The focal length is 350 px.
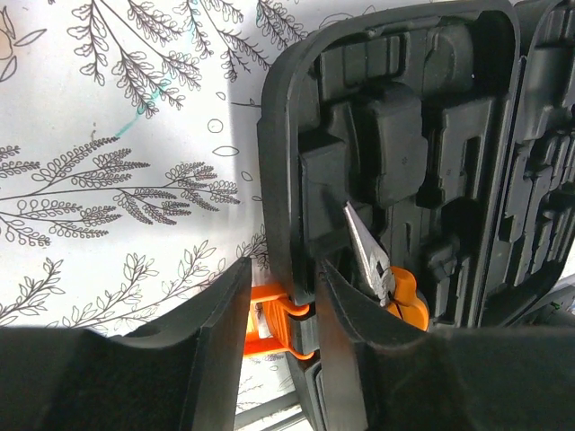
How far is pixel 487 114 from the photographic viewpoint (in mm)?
189

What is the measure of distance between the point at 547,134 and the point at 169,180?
0.272m

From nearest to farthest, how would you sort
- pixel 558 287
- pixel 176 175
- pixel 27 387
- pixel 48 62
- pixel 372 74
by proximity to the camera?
pixel 27 387 → pixel 48 62 → pixel 176 175 → pixel 372 74 → pixel 558 287

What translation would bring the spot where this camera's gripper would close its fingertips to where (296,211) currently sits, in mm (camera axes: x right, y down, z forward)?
(7, -22, -14)

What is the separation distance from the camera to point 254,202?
159 millimetres

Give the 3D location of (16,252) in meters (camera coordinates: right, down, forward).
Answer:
(-0.091, 0.011, 0.116)

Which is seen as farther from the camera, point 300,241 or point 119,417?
point 300,241

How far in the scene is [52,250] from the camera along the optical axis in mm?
121

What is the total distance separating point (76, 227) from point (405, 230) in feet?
0.576

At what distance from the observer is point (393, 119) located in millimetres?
151

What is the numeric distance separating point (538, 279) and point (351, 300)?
31.9 cm

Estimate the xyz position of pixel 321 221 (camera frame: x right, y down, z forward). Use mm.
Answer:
(13, 0, 144)

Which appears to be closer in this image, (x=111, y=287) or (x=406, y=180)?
(x=111, y=287)

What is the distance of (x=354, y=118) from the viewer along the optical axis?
15.3 centimetres

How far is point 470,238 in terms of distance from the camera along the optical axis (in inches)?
8.90

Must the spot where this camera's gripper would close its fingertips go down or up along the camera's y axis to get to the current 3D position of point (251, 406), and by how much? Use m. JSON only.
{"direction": "down", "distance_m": 0.092}

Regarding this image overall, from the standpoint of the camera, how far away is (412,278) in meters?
0.185

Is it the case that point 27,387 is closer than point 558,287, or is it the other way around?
point 27,387

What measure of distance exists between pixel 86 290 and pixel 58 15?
0.093m

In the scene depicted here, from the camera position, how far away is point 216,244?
0.156 meters

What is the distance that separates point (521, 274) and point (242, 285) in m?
0.281

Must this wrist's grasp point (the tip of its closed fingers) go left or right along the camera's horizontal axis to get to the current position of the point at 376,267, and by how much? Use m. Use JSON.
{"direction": "right", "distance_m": 0.044}

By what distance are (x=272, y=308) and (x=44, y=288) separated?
0.090 m

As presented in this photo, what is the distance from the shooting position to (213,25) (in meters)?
0.125

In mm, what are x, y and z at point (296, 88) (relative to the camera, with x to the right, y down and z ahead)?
(2, -44, 117)

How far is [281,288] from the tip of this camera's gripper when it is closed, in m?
0.015

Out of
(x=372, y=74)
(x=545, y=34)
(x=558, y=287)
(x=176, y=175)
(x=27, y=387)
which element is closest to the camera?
(x=27, y=387)
